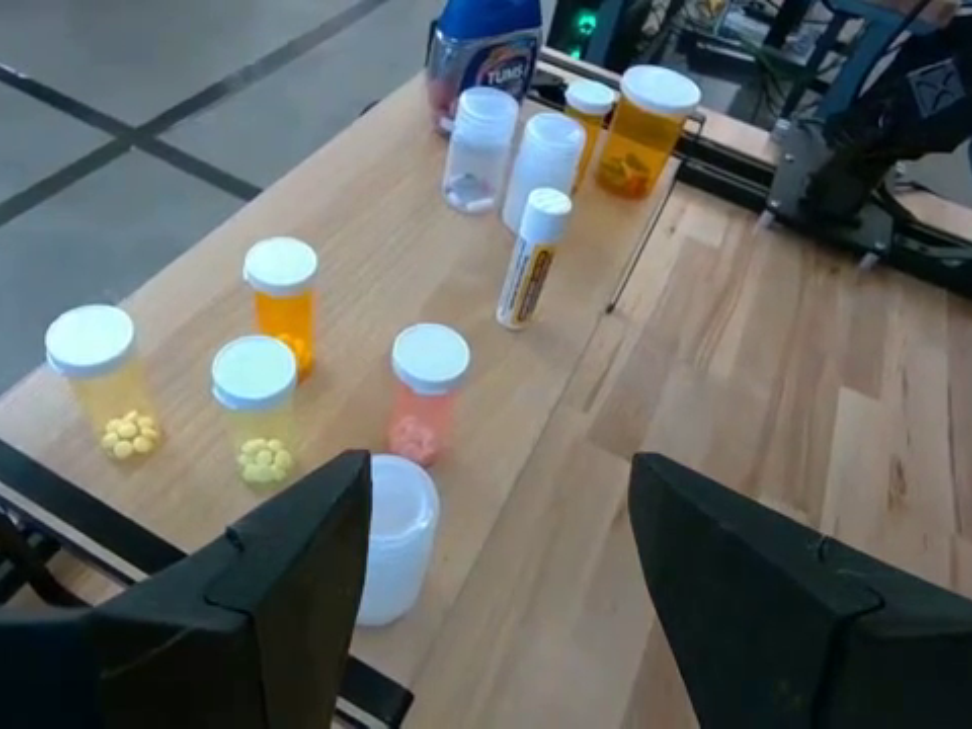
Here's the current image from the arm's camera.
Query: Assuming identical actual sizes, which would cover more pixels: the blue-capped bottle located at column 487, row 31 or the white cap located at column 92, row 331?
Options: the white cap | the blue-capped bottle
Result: the white cap
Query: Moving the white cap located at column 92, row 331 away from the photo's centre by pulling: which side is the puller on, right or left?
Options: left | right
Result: left
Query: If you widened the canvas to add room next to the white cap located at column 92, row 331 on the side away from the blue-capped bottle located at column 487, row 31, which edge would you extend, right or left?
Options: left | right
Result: left
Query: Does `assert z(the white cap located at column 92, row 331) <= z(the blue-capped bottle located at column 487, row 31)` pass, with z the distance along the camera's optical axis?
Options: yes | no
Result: yes
